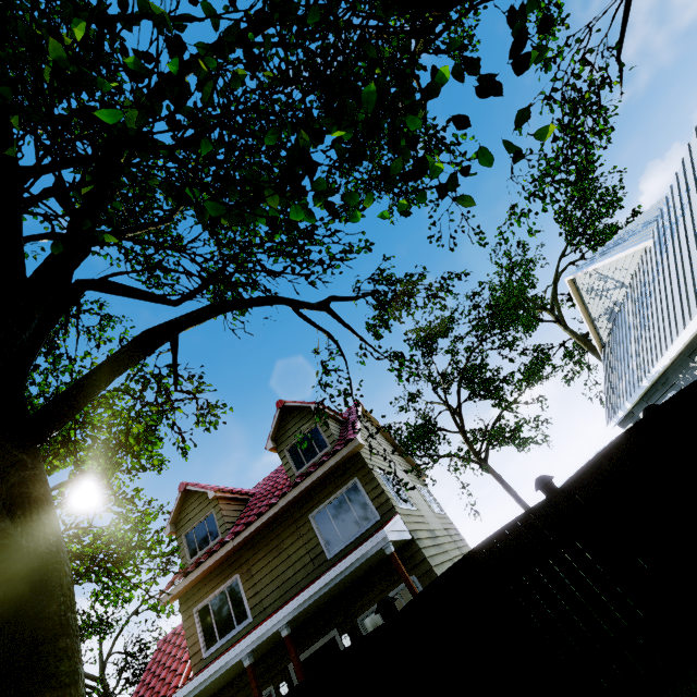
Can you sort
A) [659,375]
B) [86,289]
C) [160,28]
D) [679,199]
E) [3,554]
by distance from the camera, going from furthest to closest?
[659,375] → [679,199] → [86,289] → [3,554] → [160,28]

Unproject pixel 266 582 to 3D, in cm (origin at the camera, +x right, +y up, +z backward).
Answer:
(-254, -722, -1077)

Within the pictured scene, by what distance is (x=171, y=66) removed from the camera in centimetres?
193

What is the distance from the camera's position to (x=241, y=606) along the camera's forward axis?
35.6 feet

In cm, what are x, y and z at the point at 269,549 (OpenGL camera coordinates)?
(-253, -643, -1116)

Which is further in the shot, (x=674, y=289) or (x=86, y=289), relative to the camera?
(x=674, y=289)

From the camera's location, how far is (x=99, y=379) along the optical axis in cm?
468

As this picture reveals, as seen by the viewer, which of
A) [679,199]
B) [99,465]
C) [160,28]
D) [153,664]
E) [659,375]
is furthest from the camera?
[153,664]

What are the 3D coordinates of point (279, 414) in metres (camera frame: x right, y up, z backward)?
(-2.57, -2.45, -12.95)

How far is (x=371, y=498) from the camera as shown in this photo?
34.4ft

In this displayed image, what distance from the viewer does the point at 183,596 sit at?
11.8m

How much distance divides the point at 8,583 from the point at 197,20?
459cm

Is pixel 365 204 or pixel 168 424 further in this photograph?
pixel 168 424

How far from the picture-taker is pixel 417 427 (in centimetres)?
2122

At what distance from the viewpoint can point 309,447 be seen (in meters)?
12.1

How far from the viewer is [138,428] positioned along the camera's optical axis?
2170cm

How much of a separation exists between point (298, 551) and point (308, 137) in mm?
11367

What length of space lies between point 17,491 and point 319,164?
4.28 meters

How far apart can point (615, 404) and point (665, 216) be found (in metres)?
9.85

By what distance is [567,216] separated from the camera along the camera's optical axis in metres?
24.9

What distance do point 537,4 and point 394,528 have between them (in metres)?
9.45

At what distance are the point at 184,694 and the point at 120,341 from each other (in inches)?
385
